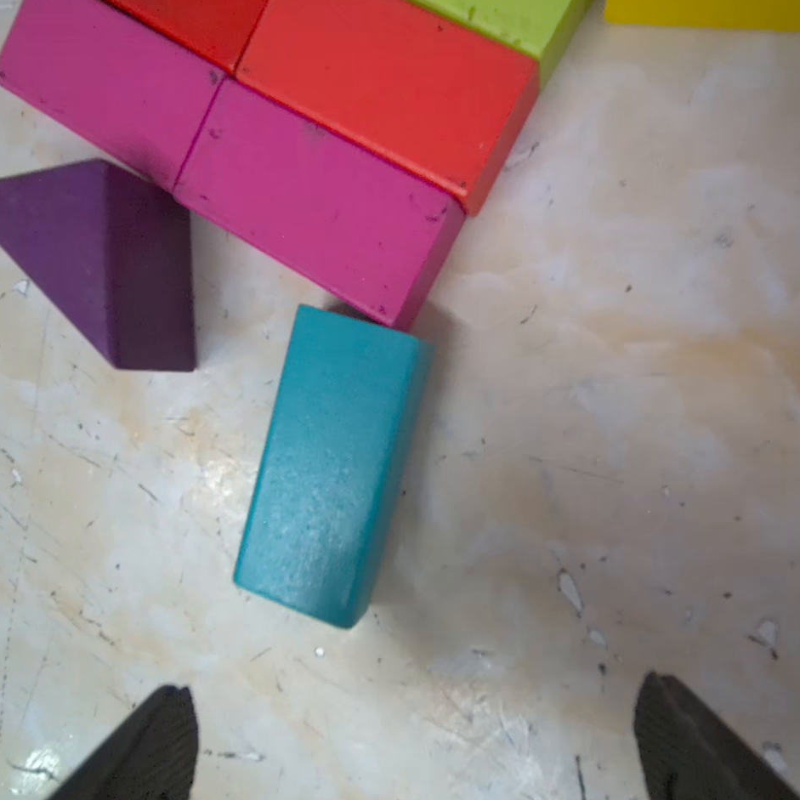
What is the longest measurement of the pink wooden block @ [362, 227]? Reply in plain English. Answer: I'd put the pink wooden block @ [362, 227] at 0.063 meters.
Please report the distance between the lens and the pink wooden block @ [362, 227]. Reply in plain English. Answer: Around 0.123 meters.
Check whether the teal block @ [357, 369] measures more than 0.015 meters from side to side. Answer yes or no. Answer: Yes.
